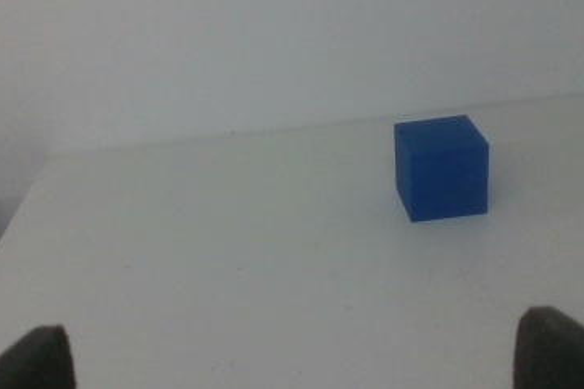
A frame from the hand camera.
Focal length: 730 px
To fit around the blue cube @ (x=442, y=150), the fingers should spread 0.063 meters.
From the viewpoint of this photo, the blue cube @ (x=442, y=150) is 0.461 meters away.
